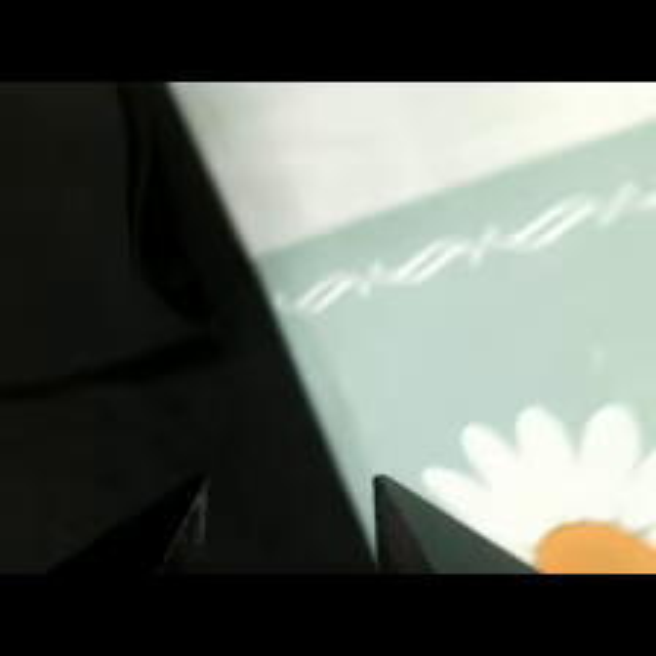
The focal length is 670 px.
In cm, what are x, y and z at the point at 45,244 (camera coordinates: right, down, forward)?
(-9.3, -4.7, 26.2)

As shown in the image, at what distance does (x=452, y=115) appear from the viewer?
18.8cm

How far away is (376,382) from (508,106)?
0.315 ft

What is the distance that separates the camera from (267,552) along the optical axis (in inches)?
11.38

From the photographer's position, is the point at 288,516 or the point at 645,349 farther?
the point at 288,516

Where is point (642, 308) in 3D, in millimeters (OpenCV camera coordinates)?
(101, -16, 190)

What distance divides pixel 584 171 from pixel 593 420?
0.076 meters

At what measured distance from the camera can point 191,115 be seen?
0.712ft

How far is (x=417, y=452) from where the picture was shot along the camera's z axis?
0.785 feet

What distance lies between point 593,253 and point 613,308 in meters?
0.018

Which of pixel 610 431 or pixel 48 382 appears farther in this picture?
pixel 48 382

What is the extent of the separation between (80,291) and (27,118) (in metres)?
0.065

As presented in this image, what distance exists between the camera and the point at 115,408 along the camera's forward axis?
0.942 ft

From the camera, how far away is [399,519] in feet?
0.547

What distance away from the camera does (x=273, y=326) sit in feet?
0.786

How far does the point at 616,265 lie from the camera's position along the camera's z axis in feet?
0.617

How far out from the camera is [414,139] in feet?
0.639

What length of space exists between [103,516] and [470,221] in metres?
0.220

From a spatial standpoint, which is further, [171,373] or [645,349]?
[171,373]

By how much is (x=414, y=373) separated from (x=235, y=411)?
0.074 m

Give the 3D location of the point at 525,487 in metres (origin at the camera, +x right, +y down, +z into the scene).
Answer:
(0.082, 0.042, 0.228)
